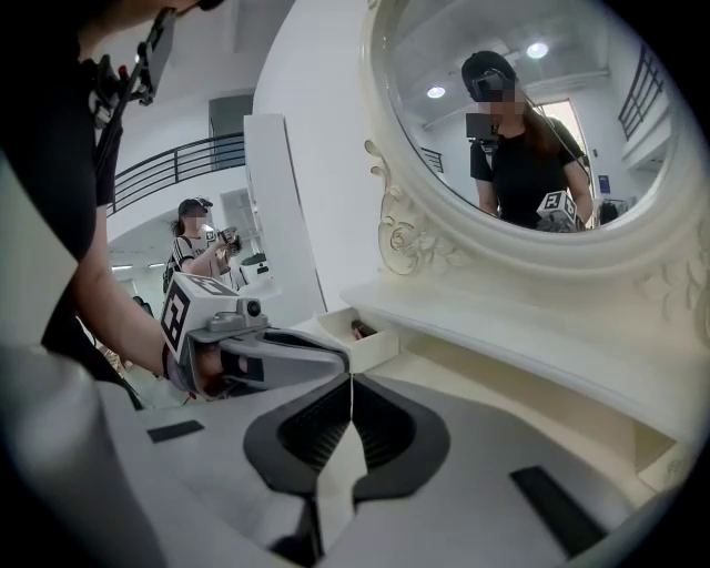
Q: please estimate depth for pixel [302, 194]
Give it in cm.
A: About 85.5 centimeters
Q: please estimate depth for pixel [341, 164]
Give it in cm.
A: About 47.9 centimeters
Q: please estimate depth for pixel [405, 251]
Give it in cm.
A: About 32.1 centimeters
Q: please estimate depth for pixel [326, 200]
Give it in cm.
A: About 63.7 centimeters
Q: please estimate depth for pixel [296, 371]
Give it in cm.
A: About 11.4 centimeters
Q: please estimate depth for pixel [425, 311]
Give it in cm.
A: About 23.2 centimeters
